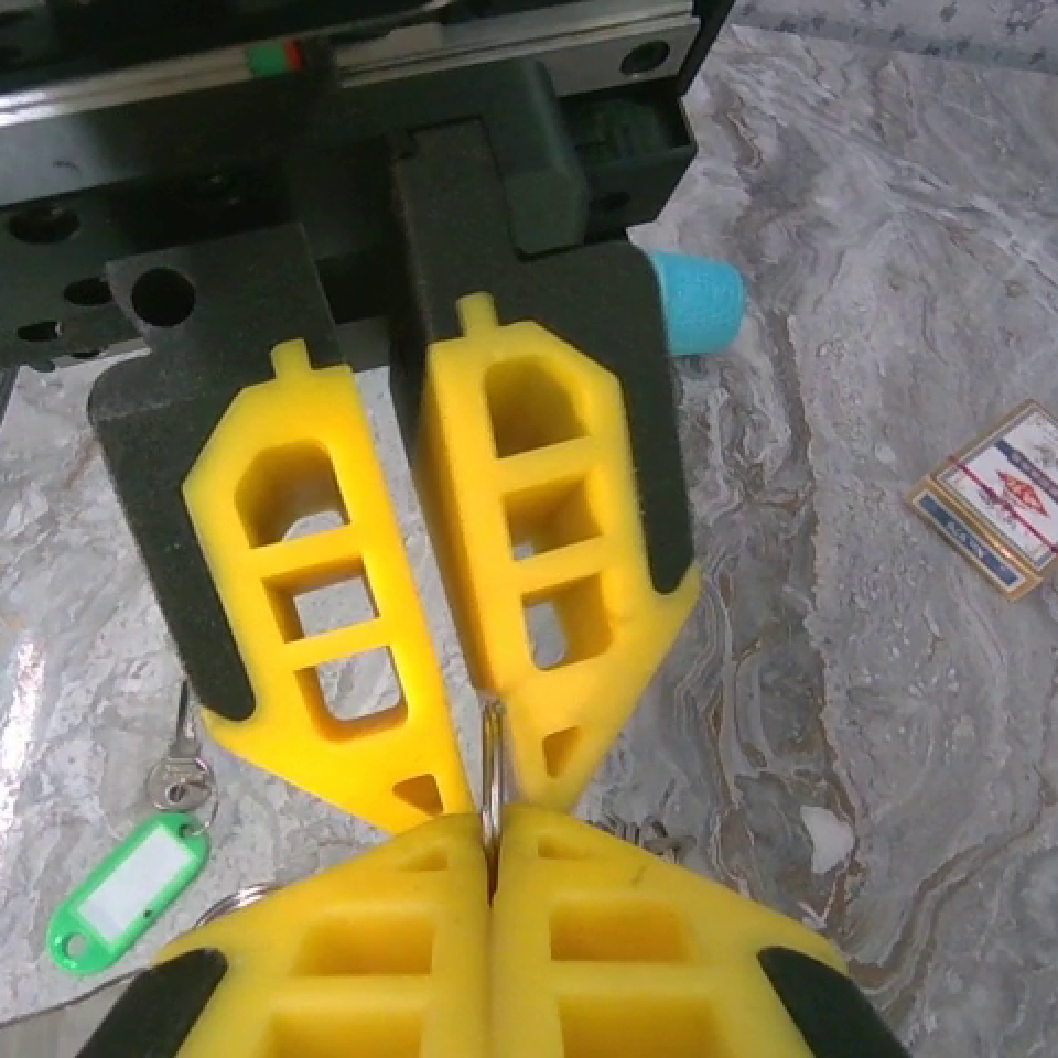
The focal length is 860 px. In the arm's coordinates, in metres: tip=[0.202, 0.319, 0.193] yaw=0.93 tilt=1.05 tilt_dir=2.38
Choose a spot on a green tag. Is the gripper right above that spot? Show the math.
Green tag: pixel (157, 860)
Spot straight below the gripper: (367, 1011)
Gap right in the picture ≈ -0.062 m
Gap up in the picture ≈ 0.038 m
Picture right, in the arm's axes = (cos(yaw), sin(yaw)) = (cos(0.93), sin(0.93)) = (0.598, 0.802)
Picture up, in the arm's axes = (-sin(yaw), cos(yaw)) = (-0.802, 0.598)
Move = gap right × picture right + gap up × picture up = -0.062 × (0.598, 0.802) + 0.038 × (-0.802, 0.598) = (-0.068, -0.027) m
New position = tip + move = (0.202, 0.319) + (-0.068, -0.027) = (0.134, 0.292) m
Distance to move = √((-0.068)² + (-0.027)²) = 0.073 m
Lined up (within 0.02 m)? 0.073 ≥ 0.02, so no
